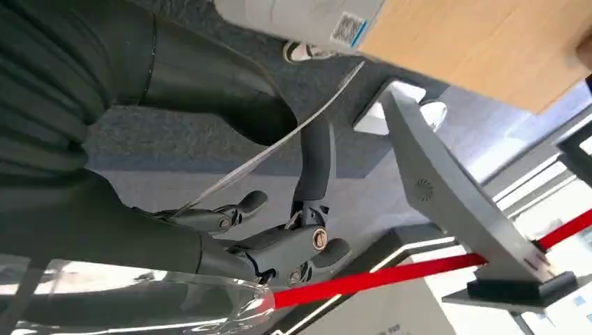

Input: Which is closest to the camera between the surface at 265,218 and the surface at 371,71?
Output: surface at 371,71
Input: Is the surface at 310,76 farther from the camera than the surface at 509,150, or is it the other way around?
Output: surface at 509,150
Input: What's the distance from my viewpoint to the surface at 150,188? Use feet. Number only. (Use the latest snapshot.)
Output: 4.8
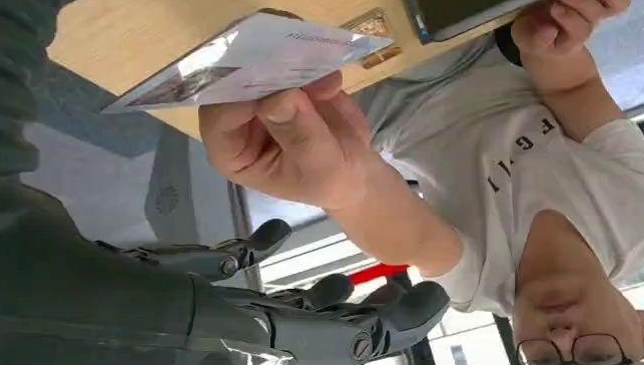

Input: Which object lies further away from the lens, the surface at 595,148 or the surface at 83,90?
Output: surface at 83,90
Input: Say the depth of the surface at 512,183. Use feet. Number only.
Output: 2.3
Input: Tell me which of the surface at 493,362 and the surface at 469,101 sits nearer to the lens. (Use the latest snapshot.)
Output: surface at 469,101
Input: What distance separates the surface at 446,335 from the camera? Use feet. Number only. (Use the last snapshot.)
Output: 10.9
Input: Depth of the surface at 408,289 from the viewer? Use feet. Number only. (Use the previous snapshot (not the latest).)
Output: 9.8
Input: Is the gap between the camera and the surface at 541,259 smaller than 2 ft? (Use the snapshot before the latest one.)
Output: No.
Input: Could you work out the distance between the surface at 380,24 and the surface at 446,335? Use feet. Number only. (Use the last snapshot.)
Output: 10.7
